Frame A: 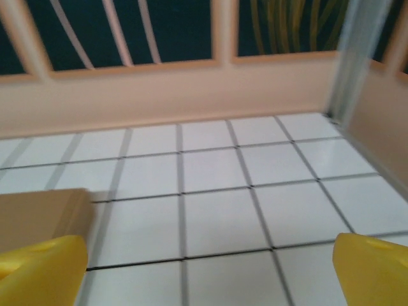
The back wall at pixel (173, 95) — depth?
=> Around 20.4 inches.
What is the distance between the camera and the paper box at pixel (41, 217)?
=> Around 10.5 inches.
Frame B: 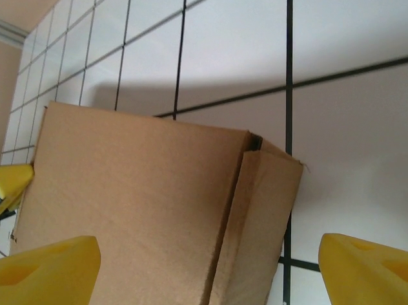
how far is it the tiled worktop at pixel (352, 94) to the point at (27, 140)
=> Around 21.8 inches.
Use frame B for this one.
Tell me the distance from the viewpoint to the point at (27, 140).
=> Around 19.3 inches.
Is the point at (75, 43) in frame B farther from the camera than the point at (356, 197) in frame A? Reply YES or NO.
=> YES.
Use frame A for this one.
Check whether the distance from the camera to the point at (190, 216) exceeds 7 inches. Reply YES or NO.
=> YES.
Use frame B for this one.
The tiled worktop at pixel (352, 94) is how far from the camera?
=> Around 5.1 inches.
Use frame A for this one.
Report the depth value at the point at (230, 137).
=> Around 18.3 inches.
